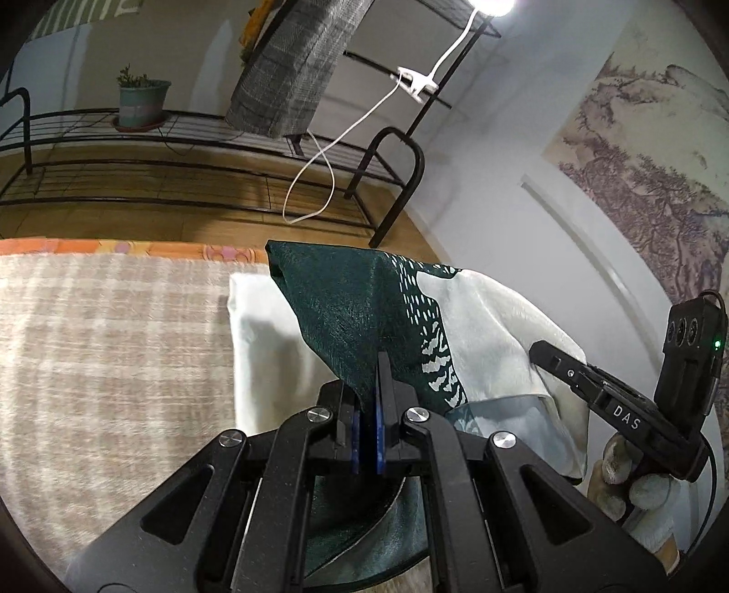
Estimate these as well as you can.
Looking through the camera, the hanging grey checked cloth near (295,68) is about 369 mm away.
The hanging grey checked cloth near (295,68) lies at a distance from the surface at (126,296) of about 449 mm.
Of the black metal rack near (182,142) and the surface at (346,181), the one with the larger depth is the surface at (346,181).
